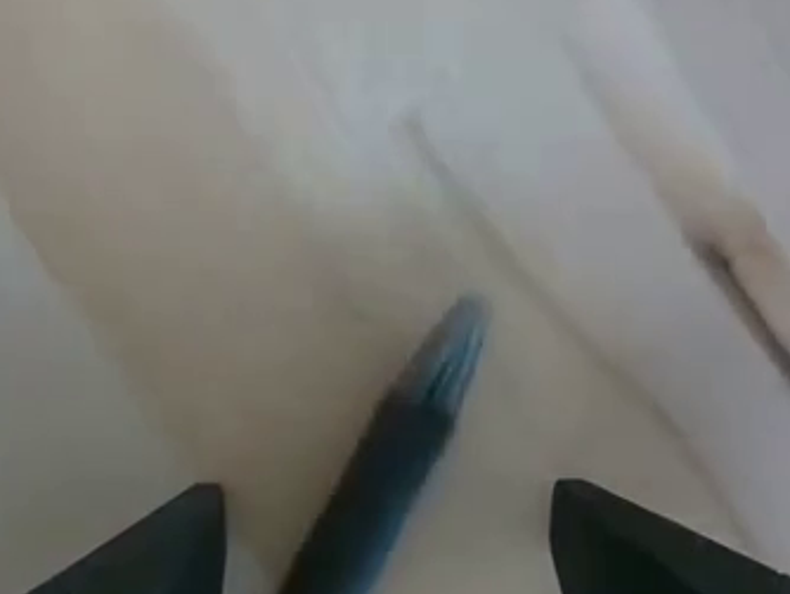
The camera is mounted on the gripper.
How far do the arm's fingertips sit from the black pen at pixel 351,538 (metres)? 0.007 metres in a straight line.
